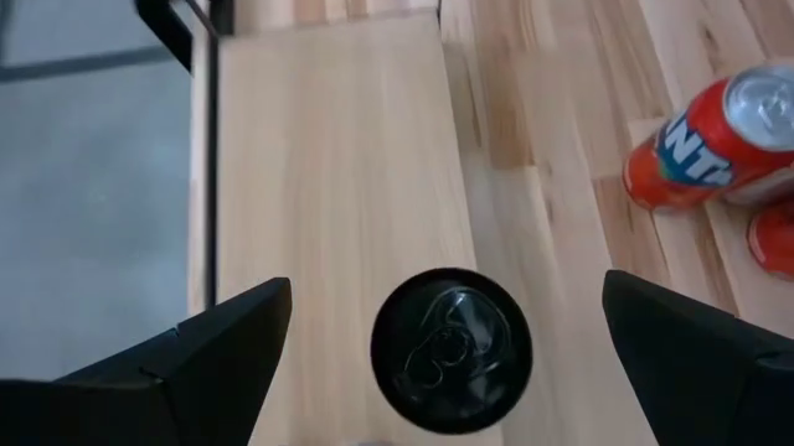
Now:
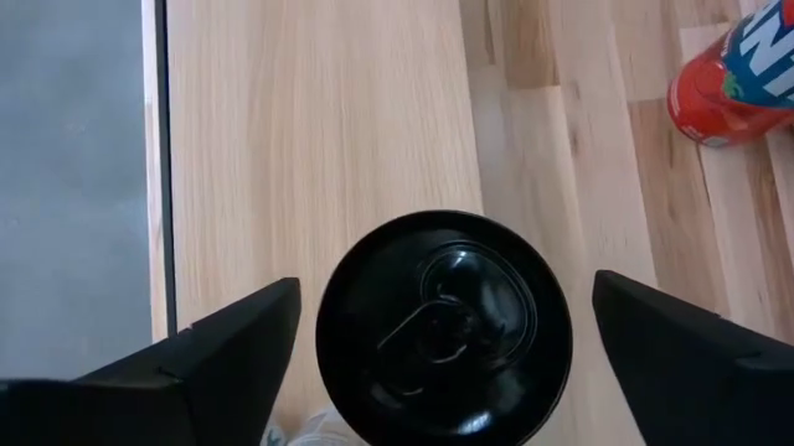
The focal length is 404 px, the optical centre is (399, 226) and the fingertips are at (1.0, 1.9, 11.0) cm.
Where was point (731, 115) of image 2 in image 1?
[669, 191]
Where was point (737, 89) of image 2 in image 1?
[668, 172]
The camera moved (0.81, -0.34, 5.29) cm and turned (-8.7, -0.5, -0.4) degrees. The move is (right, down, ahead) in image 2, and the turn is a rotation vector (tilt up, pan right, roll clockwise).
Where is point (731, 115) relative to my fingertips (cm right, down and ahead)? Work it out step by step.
Match in image 1: (669, 191)
Lens distortion: small
Corrected for the turn = (669, 191) rotated by (8.7, 0.5, 0.4) degrees = (681, 129)
Shift in x = 681 - 731 = -50 px
Pixels from centre = 681 - 399 = 282 px
Depth = (focal length * move right - pixels from centre * move ahead) / shift = (404 * 0.81 - 282 * 5.29) / (-50) = (327.24 - 1491.78) / (-50) = -1164.54 / (-50) = 23.3 cm
Right of the camera ≈ 19.5 cm
Down from the camera ≈ -6.5 cm
From the fingertips = (right, down, depth) - fingertips = (19.5, -6.5, 23.3) - (1.0, 1.9, 11.0) = (18.5, -8.4, 12.3) cm
Between the fingers? no
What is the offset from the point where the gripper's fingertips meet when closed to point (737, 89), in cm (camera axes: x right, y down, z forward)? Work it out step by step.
Match in image 1: (668, 172)
Lens distortion: small
Corrected for the turn = (668, 172) rotated by (8.7, 0.5, 0.4) degrees = (683, 109)
Shift in x = 683 - 737 = -54 px
Pixels from centre = 683 - 399 = 284 px
Depth = (focal length * move right - pixels from centre * move ahead) / shift = (404 * 0.81 - 284 * 5.29) / (-54) = (327.24 - 1502.36) / (-54) = -1175.12 / (-54) = 21.8 cm
Right of the camera ≈ 18.6 cm
Down from the camera ≈ -7.5 cm
From the fingertips = (right, down, depth) - fingertips = (18.6, -7.5, 21.8) - (1.0, 1.9, 11.0) = (17.6, -9.4, 10.8) cm
Between the fingers? no
